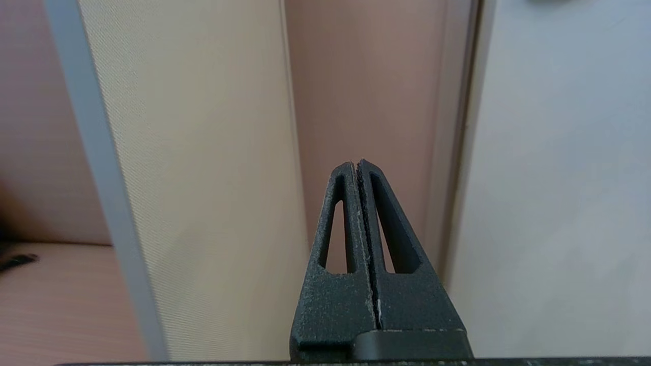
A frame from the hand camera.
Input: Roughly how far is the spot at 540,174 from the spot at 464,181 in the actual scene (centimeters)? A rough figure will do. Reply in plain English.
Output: Between the spot at 540,174 and the spot at 464,181, the distance is 12 cm.
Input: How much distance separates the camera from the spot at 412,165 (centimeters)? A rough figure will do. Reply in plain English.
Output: From the lens, the spot at 412,165 is about 63 cm away.
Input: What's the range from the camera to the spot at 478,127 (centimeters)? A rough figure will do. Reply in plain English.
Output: The spot at 478,127 lies at roughly 52 cm from the camera.
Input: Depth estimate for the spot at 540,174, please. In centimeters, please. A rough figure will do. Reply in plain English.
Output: Measured from the camera, the spot at 540,174 is 54 cm away.
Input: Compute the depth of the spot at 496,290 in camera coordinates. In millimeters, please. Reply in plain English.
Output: Along the camera's viewing axis, the spot at 496,290 is 656 mm out.
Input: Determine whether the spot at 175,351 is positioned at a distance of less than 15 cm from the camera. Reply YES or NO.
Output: NO
